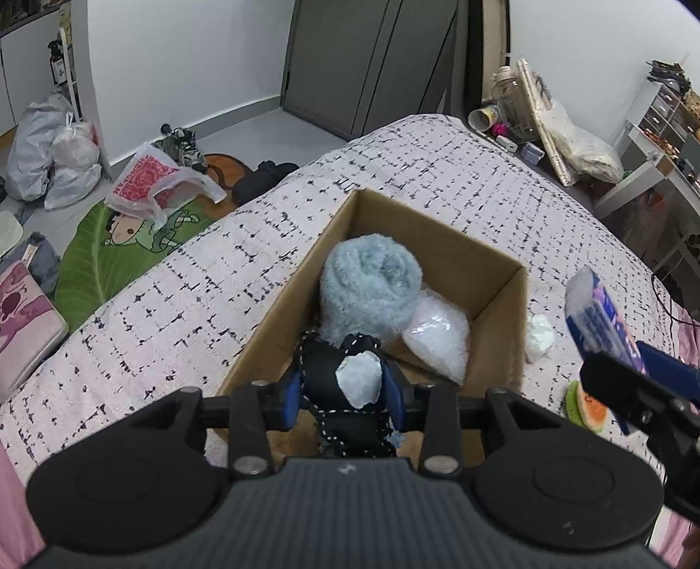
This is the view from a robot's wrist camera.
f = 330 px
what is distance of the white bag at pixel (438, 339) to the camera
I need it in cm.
24.7 centimetres
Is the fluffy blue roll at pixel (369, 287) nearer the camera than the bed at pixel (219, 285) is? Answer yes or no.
yes
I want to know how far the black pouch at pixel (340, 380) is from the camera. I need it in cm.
13.4 centimetres
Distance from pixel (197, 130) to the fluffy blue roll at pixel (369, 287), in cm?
129.5 centimetres
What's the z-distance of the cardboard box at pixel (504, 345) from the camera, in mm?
215 millimetres
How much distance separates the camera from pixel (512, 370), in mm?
189 millimetres
